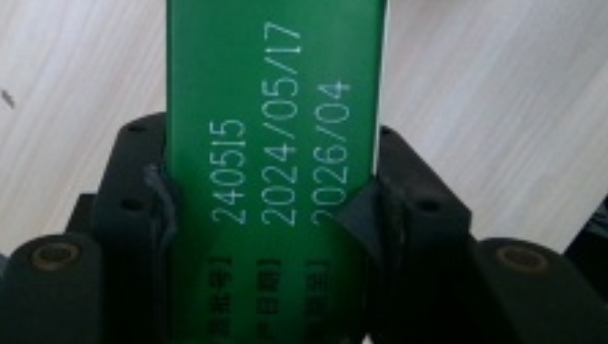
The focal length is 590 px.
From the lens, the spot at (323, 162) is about 0.087 meters away.
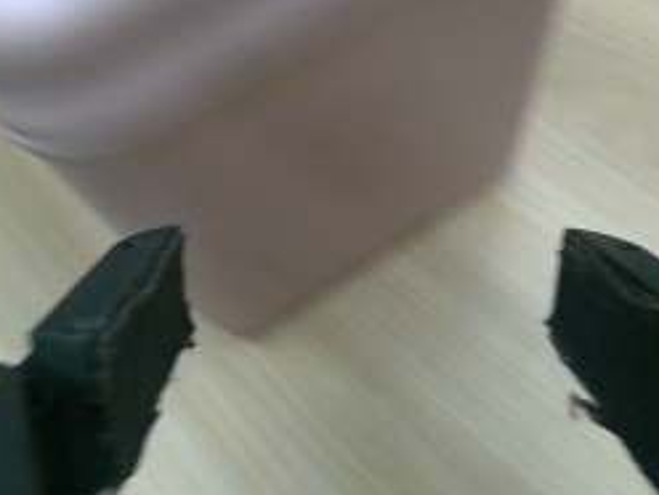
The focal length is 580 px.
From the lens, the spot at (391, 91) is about 0.153 meters away.
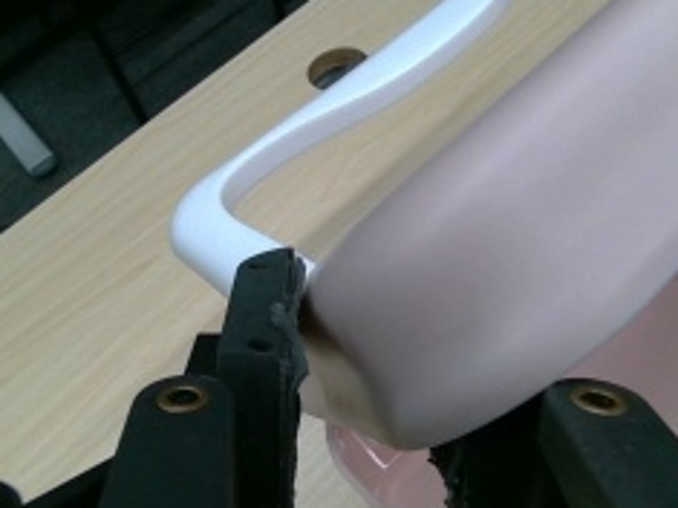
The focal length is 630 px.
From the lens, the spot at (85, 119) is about 1.489 meters away.
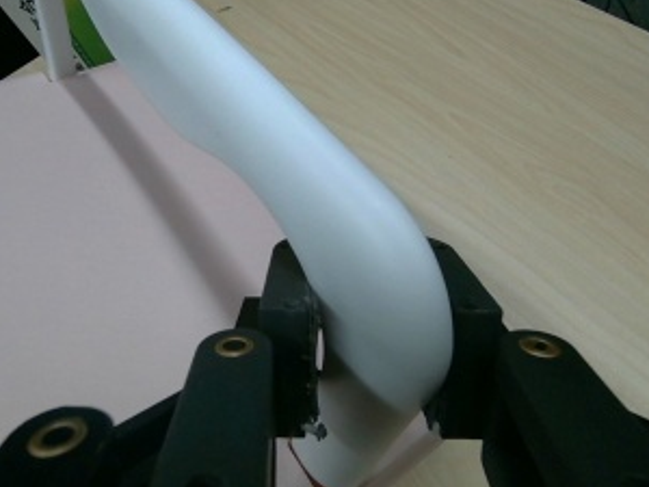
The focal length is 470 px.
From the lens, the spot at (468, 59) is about 0.405 meters away.
